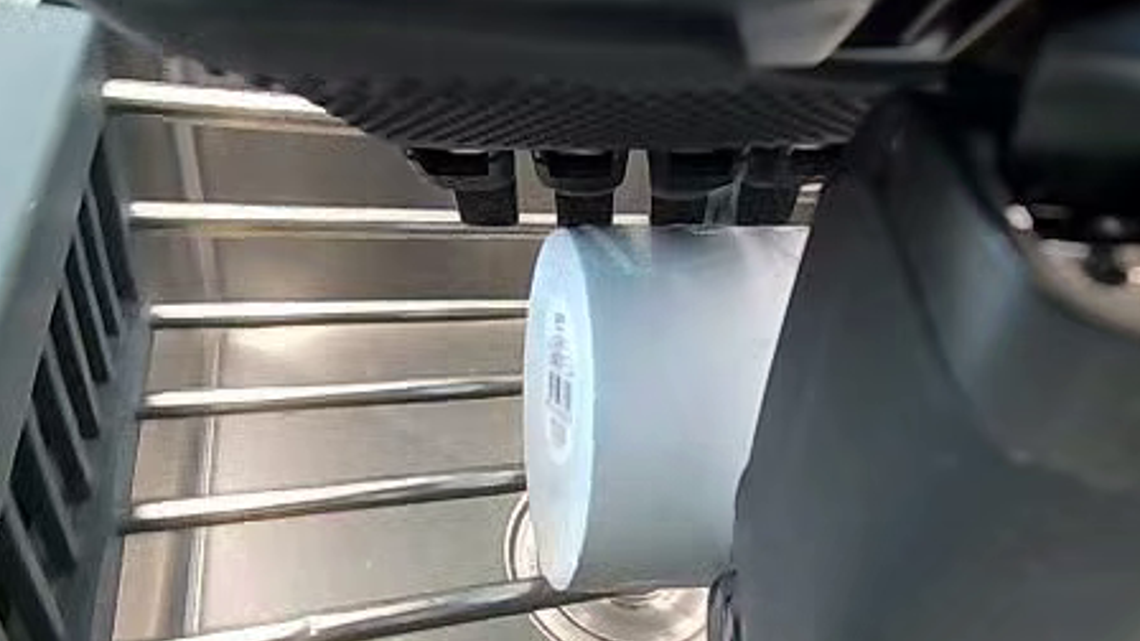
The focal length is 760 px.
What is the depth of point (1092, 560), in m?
0.050
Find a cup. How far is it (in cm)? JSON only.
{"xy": [650, 398], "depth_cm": 10.4}
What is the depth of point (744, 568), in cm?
8.1
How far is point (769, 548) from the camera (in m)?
0.073
